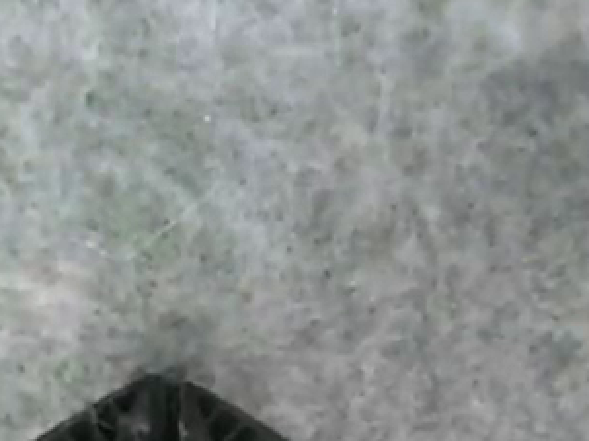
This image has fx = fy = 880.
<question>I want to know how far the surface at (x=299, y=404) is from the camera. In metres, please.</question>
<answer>Maybe 0.120 metres.</answer>
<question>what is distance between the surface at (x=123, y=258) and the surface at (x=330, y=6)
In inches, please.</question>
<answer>roughly 1.6 inches</answer>
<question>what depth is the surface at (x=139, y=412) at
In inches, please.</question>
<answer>4.2 inches from the camera.</answer>
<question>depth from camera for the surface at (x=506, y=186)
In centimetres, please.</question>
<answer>Depth: 11.9 centimetres.</answer>
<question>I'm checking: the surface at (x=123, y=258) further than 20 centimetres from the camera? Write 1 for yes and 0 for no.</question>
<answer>0</answer>
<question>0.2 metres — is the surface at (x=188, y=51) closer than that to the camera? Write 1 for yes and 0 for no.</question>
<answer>1</answer>
